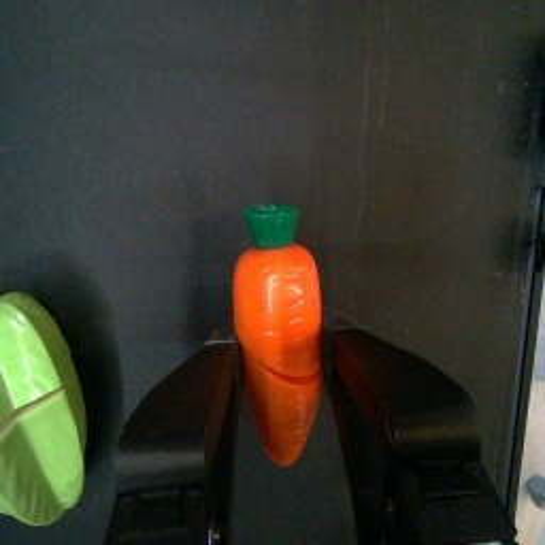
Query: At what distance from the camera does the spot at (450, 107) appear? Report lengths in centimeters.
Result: Approximately 16.0cm.
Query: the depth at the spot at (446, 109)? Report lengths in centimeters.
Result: Approximately 16.0cm.
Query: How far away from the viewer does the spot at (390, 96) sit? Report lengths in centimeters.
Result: Approximately 15.5cm.
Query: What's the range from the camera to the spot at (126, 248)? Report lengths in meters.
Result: Approximately 0.147m.
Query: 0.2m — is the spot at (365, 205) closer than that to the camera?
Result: Yes.
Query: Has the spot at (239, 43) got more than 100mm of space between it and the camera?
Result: Yes.
